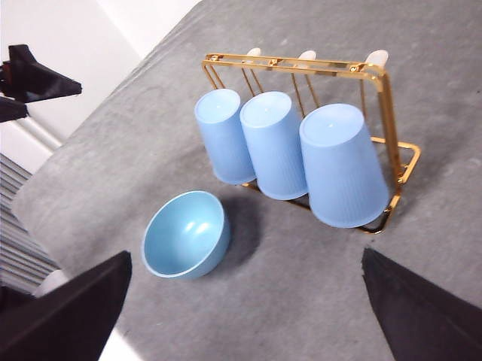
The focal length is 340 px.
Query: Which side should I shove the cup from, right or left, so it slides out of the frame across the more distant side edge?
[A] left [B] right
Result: [B]
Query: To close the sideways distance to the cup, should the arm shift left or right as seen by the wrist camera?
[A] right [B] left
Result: [A]
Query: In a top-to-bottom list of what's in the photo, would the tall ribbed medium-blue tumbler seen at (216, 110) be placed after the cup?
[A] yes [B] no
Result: [B]
